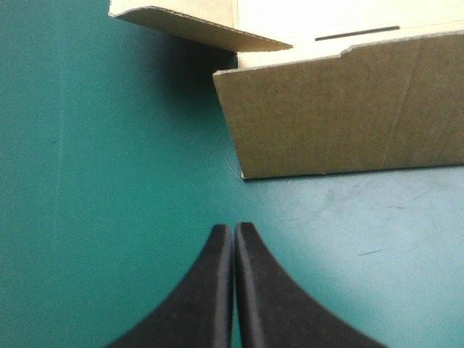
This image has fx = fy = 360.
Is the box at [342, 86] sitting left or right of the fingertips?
right
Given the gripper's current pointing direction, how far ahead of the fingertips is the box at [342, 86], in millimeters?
66
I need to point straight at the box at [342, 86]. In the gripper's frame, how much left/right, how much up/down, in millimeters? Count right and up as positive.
51, 43
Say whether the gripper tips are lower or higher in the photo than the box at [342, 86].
lower
